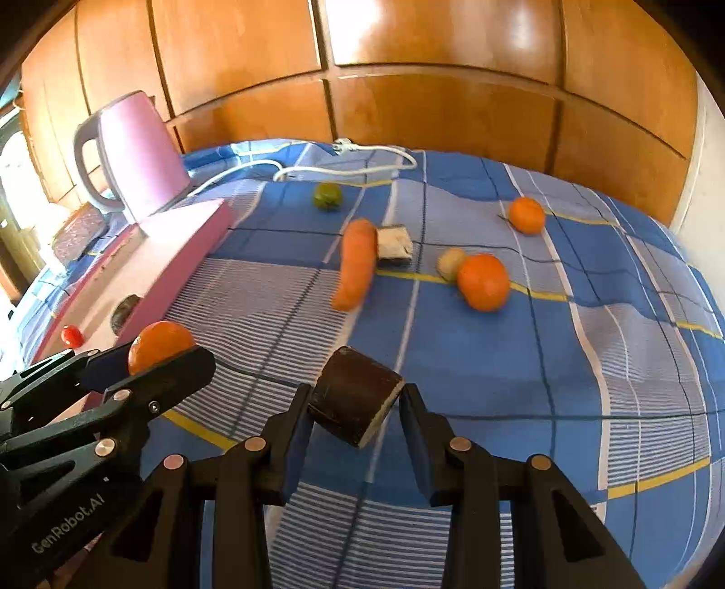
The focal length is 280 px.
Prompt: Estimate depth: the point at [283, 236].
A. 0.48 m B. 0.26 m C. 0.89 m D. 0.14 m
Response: B.

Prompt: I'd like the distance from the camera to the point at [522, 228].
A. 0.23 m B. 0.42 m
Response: A.

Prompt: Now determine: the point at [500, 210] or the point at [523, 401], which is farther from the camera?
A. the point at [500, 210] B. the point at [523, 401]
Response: A.

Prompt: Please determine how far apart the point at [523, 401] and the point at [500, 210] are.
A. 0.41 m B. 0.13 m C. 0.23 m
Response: C.

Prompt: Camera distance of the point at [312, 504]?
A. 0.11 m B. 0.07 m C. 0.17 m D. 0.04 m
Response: A.

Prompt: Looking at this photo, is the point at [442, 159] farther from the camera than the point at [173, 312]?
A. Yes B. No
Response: A.

